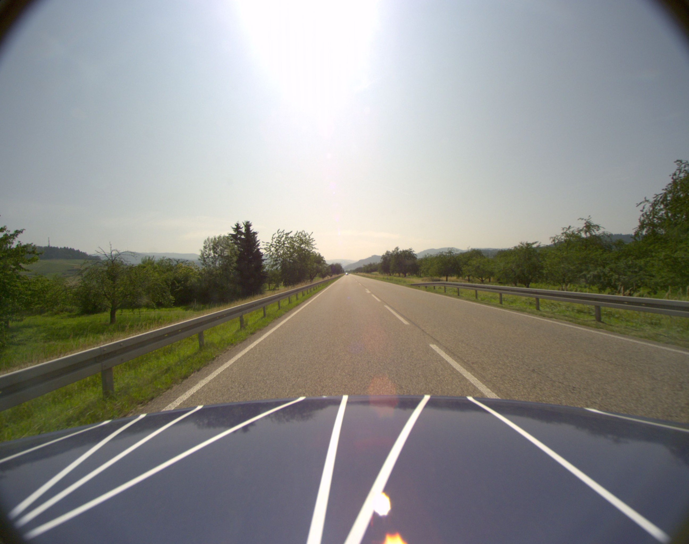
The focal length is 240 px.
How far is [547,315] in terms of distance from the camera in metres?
8.58

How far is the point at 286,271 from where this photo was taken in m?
32.6

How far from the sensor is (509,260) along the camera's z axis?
32102 millimetres

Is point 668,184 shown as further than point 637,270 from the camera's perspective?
Yes

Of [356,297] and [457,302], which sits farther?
[356,297]

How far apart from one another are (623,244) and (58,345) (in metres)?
68.1

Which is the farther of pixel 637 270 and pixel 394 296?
pixel 637 270

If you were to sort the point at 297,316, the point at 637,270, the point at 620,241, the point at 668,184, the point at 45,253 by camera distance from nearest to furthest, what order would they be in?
the point at 297,316 → the point at 45,253 → the point at 637,270 → the point at 668,184 → the point at 620,241

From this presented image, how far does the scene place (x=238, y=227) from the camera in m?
48.8

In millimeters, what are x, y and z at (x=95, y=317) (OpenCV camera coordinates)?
(-26964, 4544, 26076)

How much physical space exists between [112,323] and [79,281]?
4.49m

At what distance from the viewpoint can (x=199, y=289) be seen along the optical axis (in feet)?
122

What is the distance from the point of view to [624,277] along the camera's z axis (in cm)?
1999

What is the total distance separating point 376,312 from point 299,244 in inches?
1167

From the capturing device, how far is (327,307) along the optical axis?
39.2 ft

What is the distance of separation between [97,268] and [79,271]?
1497 millimetres

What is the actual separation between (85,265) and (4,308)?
8.14 meters

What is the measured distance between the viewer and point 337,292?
20.7m

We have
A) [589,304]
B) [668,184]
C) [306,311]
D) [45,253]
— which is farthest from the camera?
[668,184]

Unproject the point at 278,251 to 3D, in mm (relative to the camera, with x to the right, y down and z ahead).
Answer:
(-9576, -3309, 34304)

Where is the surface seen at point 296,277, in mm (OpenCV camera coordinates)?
(-6756, 373, 33061)

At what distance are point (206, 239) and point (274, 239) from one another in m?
13.6

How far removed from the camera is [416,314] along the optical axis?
366 inches
